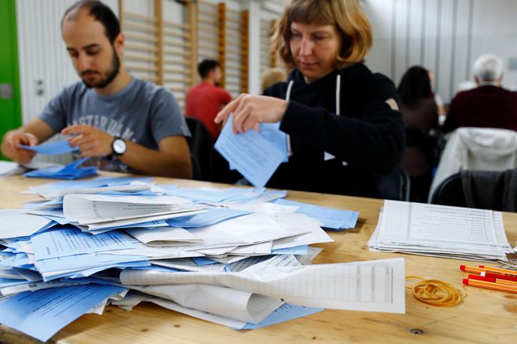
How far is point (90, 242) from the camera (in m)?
0.683
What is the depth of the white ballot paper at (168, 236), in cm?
69.5
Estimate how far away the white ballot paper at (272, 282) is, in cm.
53.2
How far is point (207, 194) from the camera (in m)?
1.180
